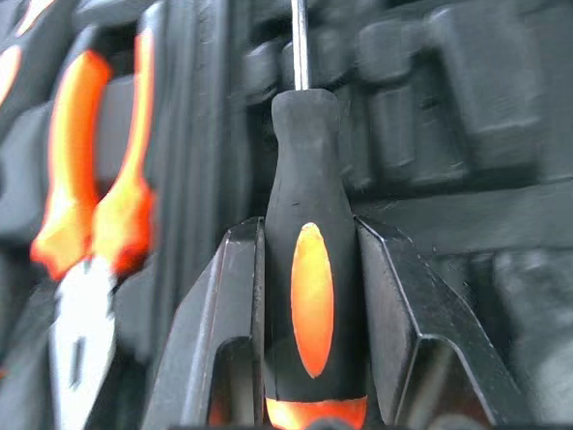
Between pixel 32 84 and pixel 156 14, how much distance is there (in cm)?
6.1

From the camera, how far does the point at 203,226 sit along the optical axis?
0.108 metres

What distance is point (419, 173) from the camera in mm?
102

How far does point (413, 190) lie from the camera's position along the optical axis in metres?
0.104

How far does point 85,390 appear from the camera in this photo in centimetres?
10.6

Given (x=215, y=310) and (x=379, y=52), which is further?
(x=379, y=52)

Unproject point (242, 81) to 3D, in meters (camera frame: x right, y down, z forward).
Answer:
(-0.014, -0.043, 0.123)

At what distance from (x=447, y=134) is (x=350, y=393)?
0.220ft

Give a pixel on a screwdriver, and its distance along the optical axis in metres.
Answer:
(311, 266), 0.077 metres

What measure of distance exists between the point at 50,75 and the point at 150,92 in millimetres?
61

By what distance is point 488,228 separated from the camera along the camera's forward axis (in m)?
0.099

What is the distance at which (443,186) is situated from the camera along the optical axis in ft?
0.332

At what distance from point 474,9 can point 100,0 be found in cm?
14.1

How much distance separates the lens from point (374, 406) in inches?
2.87

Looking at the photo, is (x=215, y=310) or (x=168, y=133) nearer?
(x=215, y=310)

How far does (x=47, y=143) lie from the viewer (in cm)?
13.7

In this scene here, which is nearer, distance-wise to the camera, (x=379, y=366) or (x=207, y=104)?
(x=379, y=366)

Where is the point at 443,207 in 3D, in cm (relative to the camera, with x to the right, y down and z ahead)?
(4.2, -0.2, 10.3)
